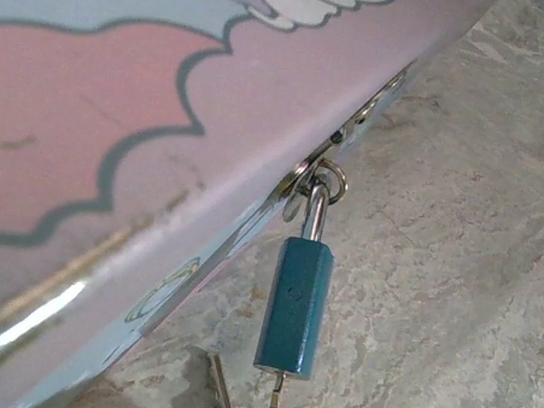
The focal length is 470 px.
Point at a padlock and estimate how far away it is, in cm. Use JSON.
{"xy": [286, 351], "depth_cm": 8.8}
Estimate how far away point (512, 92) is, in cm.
31.8
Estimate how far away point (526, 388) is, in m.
0.163
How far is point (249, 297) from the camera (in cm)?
12.7
